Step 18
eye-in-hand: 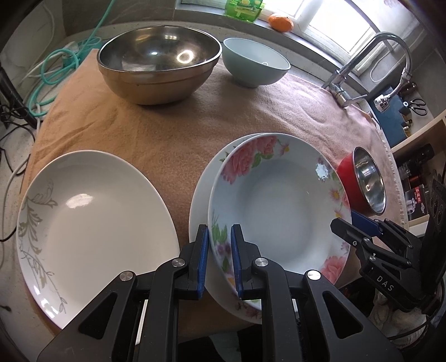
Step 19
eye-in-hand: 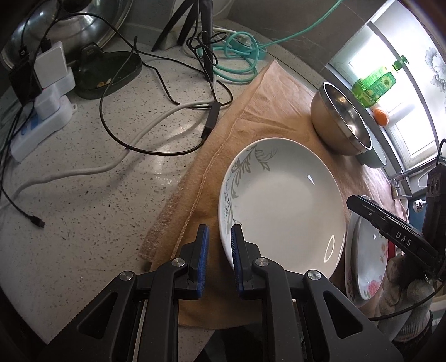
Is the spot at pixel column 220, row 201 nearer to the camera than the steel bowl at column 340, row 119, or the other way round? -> The spot at pixel column 220, row 201.
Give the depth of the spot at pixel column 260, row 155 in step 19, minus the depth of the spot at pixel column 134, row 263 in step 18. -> 6.1 cm.
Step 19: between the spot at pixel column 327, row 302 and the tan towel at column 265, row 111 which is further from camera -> The tan towel at column 265, row 111.
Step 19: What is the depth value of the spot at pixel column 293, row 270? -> 16.5 cm.
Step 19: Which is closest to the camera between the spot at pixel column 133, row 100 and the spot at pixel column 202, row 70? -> The spot at pixel column 133, row 100.
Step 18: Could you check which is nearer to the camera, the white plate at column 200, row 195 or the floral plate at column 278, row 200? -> The white plate.
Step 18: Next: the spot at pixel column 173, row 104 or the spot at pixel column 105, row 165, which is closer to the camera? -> The spot at pixel column 105, row 165.
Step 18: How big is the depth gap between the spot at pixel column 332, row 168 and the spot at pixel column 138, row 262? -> 5.3 cm.
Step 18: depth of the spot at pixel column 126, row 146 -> 16.0 cm.
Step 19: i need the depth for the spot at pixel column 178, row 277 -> 7.1 cm.
